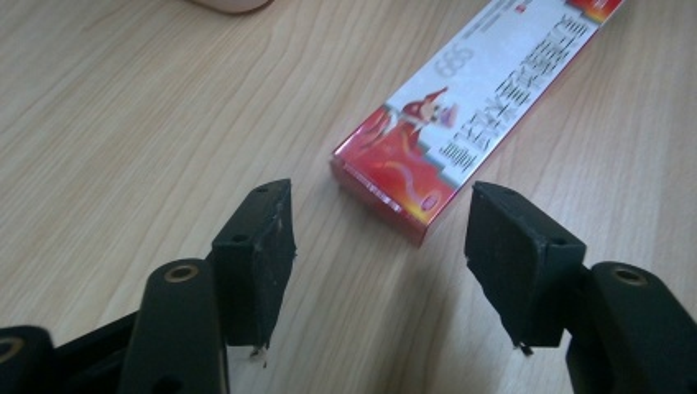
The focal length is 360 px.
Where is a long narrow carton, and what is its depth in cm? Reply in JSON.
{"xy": [410, 156], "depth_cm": 11.5}
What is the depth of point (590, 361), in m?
0.064
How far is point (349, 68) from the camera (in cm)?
16.3
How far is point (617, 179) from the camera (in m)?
0.133
